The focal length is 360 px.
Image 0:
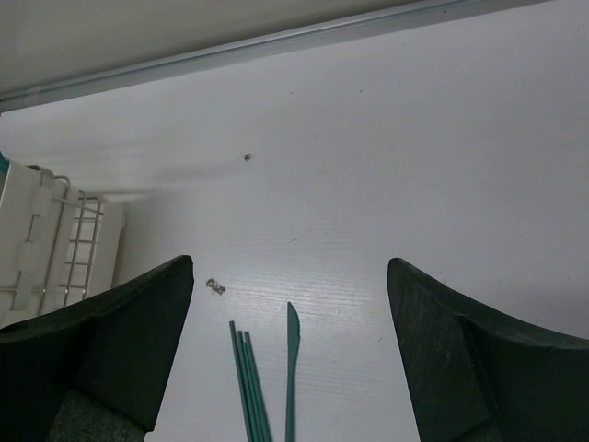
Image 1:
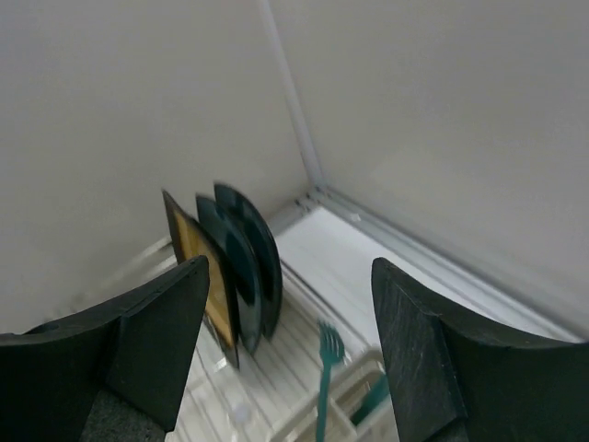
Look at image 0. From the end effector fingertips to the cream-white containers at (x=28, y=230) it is 0.356 m.
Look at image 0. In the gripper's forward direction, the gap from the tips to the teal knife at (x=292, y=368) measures 0.043 m.
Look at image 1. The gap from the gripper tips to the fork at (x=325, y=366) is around 0.176 m.
